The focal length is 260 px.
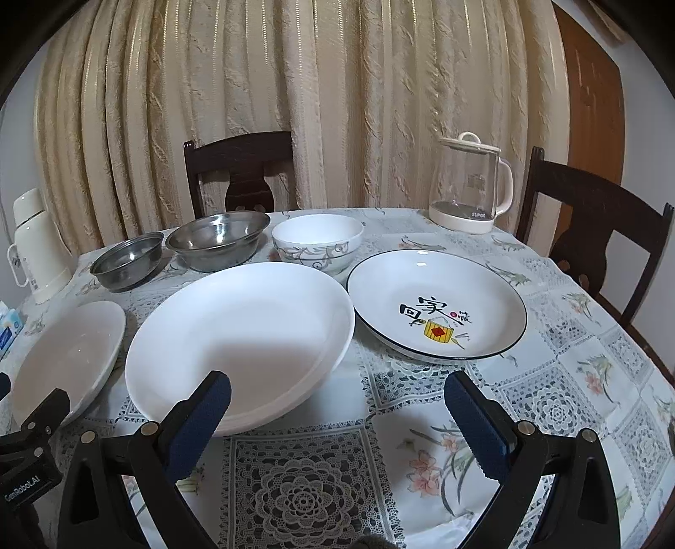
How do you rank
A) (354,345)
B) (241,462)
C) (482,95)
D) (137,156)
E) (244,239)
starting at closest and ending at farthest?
1. (241,462)
2. (354,345)
3. (244,239)
4. (137,156)
5. (482,95)

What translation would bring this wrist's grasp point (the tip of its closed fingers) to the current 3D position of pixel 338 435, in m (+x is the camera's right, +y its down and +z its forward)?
(-0.002, 0.054, 0.026)

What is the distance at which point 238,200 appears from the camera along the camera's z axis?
0.739 m

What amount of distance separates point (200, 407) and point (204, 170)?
32.89 inches

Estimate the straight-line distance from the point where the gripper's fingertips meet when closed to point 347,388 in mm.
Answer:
66

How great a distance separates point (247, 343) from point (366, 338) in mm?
109

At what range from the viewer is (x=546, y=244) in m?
0.905

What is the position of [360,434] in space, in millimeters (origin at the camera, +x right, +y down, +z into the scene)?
(14, 90, 155)

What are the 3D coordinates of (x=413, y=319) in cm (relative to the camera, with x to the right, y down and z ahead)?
(7.1, 2.1, 24.3)

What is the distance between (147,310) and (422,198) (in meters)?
0.834

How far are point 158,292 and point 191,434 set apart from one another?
0.314 metres

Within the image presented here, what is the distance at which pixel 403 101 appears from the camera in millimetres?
657

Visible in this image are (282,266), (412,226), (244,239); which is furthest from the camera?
(412,226)

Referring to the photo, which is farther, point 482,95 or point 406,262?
point 482,95

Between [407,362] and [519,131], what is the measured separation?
101.3cm

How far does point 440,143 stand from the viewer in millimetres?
432

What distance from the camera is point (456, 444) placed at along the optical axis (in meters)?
0.142

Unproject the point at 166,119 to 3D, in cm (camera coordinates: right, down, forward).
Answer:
(-55.6, -57.2, 55.0)

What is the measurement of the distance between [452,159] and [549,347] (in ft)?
1.383

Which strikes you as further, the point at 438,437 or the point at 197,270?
the point at 197,270

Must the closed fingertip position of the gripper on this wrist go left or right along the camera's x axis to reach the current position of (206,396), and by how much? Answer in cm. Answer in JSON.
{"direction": "left", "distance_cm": 4.9}

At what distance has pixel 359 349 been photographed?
0.219 m

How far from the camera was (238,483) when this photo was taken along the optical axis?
12.2cm

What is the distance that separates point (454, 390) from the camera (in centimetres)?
9.4

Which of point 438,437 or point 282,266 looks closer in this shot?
point 438,437

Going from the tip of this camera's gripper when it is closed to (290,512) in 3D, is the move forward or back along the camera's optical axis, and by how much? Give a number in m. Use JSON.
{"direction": "back", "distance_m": 0.020}

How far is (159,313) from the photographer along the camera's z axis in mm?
222
